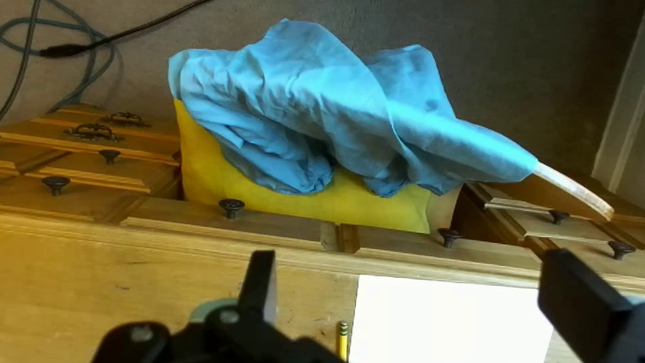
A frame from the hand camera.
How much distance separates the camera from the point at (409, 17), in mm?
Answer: 1132 mm
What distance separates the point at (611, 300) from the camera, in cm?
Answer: 12.5 cm
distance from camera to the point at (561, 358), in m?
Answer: 0.557 m
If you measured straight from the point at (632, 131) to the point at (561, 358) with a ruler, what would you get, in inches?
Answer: 31.7 in
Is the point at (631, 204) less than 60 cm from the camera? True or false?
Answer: false
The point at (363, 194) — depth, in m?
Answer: 0.739 m
